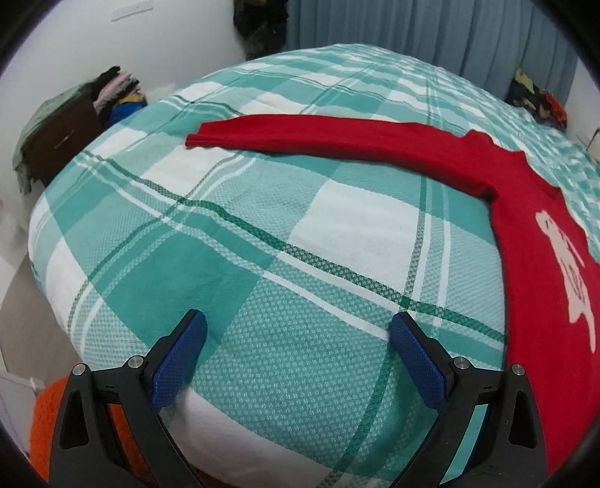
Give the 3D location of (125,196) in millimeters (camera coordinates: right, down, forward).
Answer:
(-151, -45, 158)

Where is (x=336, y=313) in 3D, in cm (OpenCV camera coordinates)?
(1.9, 3.1, 10.6)

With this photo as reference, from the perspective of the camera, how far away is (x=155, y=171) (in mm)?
184

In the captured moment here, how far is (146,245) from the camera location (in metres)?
0.122

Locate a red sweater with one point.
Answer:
[532,262]

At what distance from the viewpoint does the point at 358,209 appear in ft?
0.501

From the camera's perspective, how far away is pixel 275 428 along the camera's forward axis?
7.2 centimetres

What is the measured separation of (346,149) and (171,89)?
1.829 meters

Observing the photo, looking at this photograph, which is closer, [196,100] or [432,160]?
[432,160]

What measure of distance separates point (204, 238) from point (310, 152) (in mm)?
127

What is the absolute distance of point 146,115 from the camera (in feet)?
0.875

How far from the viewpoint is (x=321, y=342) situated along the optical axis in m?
0.096

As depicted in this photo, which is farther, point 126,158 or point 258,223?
point 126,158

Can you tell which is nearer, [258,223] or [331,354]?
[331,354]

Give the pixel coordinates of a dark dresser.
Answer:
[56,143]

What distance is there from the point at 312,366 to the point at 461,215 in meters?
0.163

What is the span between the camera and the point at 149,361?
0.207ft

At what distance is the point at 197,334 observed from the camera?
88 millimetres

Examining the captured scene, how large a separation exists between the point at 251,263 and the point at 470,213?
7.10 inches
